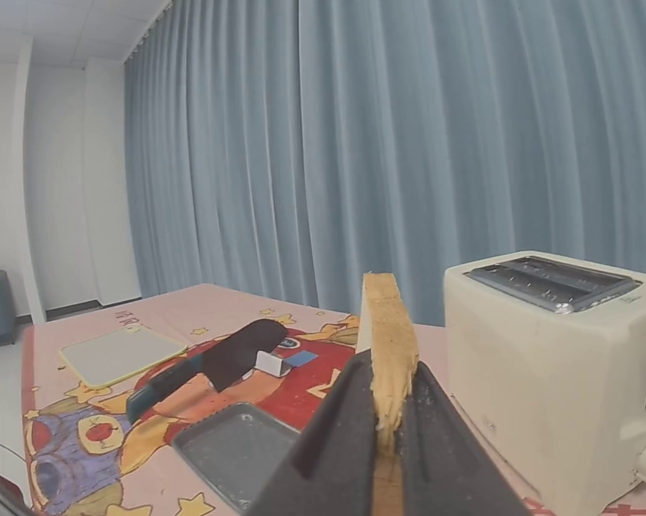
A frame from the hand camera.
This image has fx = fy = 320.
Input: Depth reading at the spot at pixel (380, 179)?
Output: 119.2 centimetres
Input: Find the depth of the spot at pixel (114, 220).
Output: 342.0 centimetres
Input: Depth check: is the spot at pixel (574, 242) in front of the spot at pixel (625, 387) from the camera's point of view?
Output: no
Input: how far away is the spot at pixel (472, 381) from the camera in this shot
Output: 28.6 centimetres
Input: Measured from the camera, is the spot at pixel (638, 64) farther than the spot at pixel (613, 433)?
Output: yes
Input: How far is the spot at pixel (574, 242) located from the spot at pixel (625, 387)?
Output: 79.1 centimetres
